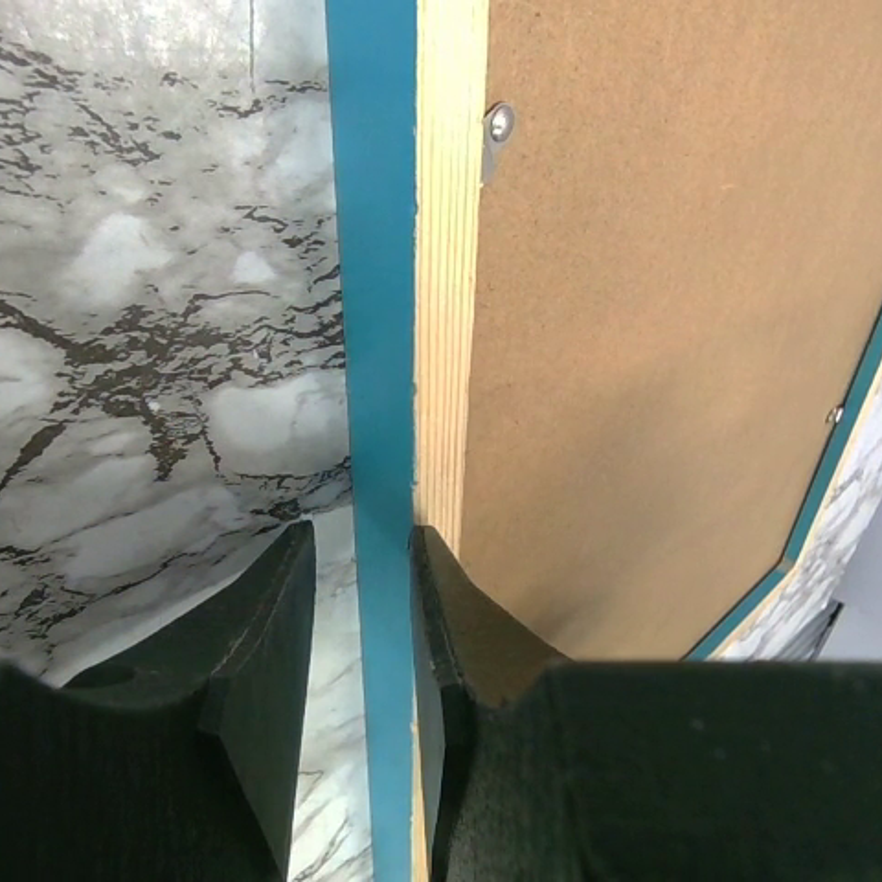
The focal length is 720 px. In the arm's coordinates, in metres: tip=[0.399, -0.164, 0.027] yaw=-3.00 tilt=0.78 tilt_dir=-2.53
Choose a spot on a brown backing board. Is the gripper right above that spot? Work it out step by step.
Brown backing board: at (704, 197)
Where the gripper would land: (323, 513)
Offset right in the picture: about 0.118 m
Offset up in the picture: about 0.052 m
Picture right, in the arm's axes = (cos(yaw), sin(yaw)) = (cos(-3.00), sin(-3.00)) = (-0.990, -0.141)
Picture up, in the arm's axes = (-sin(yaw), cos(yaw)) = (0.141, -0.990)
Move = offset right * picture right + offset up * picture up = 0.118 * (-0.990, -0.141) + 0.052 * (0.141, -0.990) = (-0.109, -0.068) m
New position = tip + move = (0.399, -0.164) + (-0.109, -0.068) = (0.290, -0.232) m
Length of the move = sqrt((-0.109)^2 + (-0.068)^2) = 0.128 m
Lined up (within 0.02 m)? 0.128 >= 0.02, so no
